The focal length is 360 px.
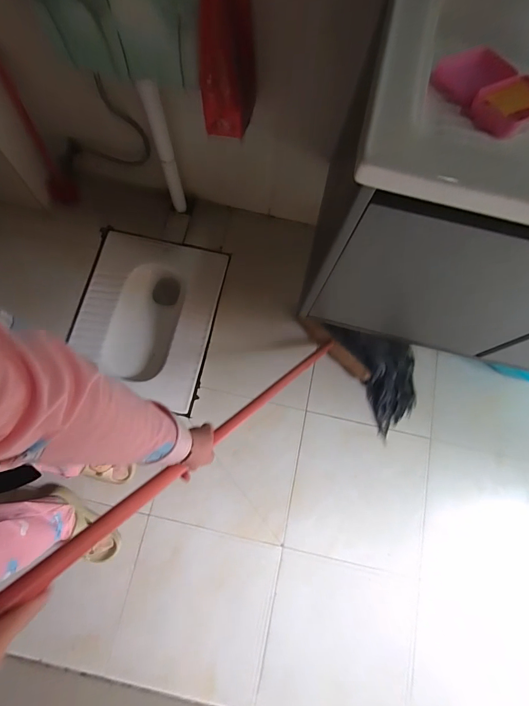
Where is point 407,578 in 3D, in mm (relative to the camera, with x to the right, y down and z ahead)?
(402, 639, 1035)

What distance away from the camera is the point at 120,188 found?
1.320 metres

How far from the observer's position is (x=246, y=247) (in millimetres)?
1290

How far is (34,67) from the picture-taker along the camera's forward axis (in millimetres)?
933

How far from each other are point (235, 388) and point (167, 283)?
0.499 m

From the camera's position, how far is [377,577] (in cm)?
103.4

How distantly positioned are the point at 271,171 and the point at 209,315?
1.615ft

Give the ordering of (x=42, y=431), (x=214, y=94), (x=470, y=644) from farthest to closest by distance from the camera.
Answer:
(x=470, y=644)
(x=214, y=94)
(x=42, y=431)

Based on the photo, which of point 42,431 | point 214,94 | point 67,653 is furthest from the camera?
point 67,653

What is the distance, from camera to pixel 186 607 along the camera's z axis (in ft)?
3.285

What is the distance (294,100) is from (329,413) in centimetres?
86.7

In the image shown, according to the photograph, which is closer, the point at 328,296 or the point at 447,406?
the point at 328,296

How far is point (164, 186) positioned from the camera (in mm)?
1285

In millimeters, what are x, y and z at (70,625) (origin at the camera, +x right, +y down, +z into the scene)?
(-524, 733, 949)

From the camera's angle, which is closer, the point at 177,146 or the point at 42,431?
the point at 42,431

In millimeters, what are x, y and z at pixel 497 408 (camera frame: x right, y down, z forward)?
(762, 181, 1213)

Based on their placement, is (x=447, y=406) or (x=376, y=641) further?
(x=447, y=406)

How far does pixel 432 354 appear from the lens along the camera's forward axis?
1240mm

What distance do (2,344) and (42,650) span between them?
1.102 m

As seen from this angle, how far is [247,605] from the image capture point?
0.999 metres

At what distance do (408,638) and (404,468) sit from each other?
17.33 inches

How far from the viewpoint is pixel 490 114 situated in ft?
1.605

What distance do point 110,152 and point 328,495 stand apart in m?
1.301
